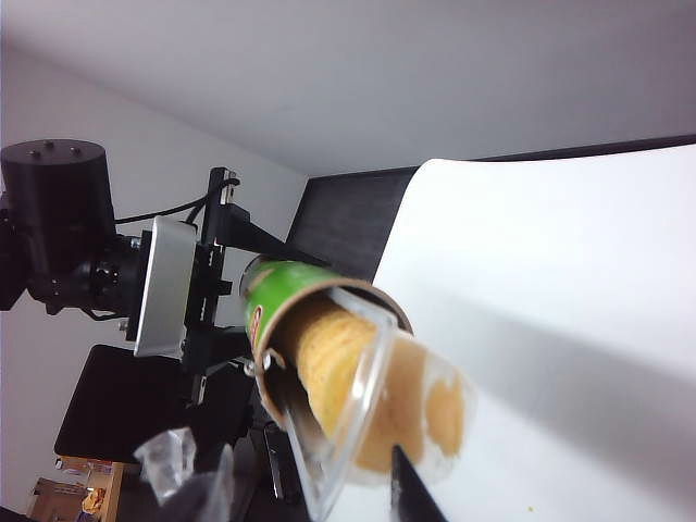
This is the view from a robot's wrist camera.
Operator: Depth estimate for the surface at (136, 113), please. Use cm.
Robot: 260.6 centimeters
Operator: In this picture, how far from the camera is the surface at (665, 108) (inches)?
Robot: 37.8 inches
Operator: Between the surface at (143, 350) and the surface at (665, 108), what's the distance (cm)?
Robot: 105.6 centimeters
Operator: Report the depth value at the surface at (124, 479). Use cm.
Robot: 211.6 centimeters
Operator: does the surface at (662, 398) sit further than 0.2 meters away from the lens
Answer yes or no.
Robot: yes
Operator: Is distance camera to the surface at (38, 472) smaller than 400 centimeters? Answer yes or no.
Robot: yes
